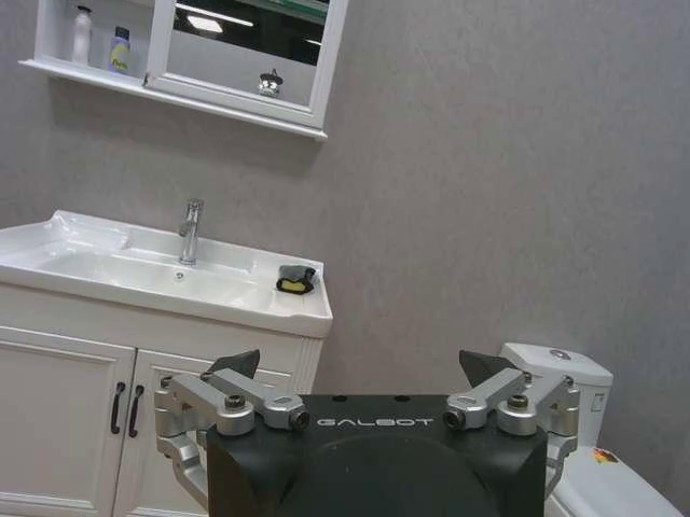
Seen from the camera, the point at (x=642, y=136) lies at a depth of 53.4 inches.
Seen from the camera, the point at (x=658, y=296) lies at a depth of 58.2 inches.
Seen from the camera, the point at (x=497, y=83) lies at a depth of 50.3 inches.
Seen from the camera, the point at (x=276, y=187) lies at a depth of 49.8 inches.
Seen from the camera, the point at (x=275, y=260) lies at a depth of 50.3 inches.
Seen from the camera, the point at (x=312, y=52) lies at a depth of 44.4 inches.
